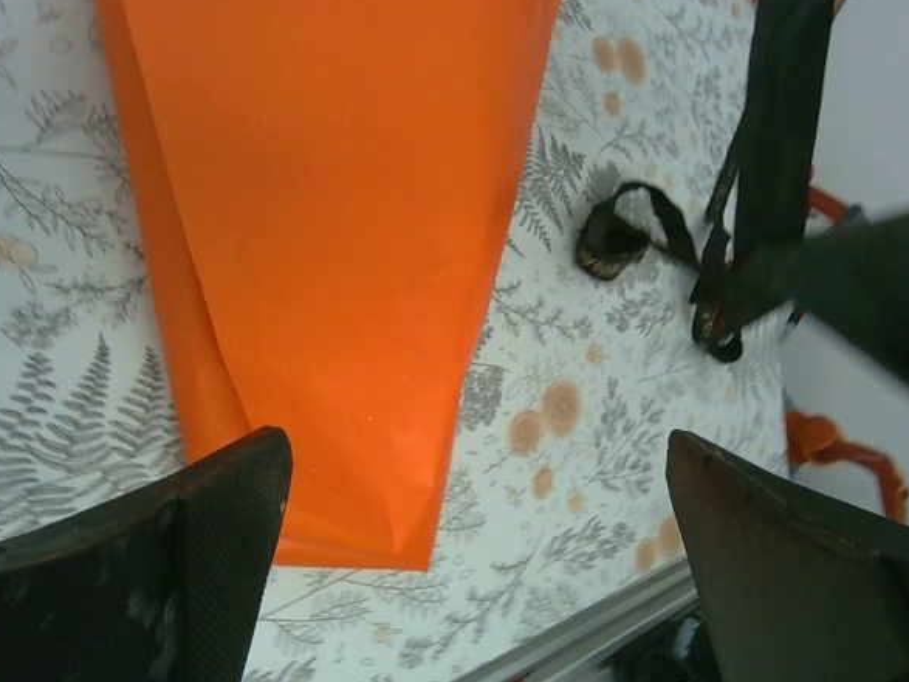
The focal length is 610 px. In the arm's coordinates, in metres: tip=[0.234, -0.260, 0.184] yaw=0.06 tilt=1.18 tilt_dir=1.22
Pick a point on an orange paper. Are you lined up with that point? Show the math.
Orange paper: pixel (327, 141)
Spot straight below the gripper: (218, 443)
Gap right in the image ~ 0.019 m
Gap up in the image ~ 0.130 m
Image right, in the arm's axes = (cos(yaw), sin(yaw)) = (cos(0.06), sin(0.06)) = (0.998, 0.060)
Image up, in the arm's axes = (-sin(yaw), cos(yaw)) = (-0.060, 0.998)
Move = gap right * image right + gap up * image up = 0.019 * (0.998, 0.060) + 0.130 * (-0.060, 0.998) = (0.011, 0.131) m
Goal = tip + move = (0.234, -0.260) + (0.011, 0.131) = (0.245, -0.129) m
Distance to move = sqrt(0.011**2 + 0.131**2) = 0.131 m
Lined up (within 0.02 m)? 0.131 >= 0.02, so no
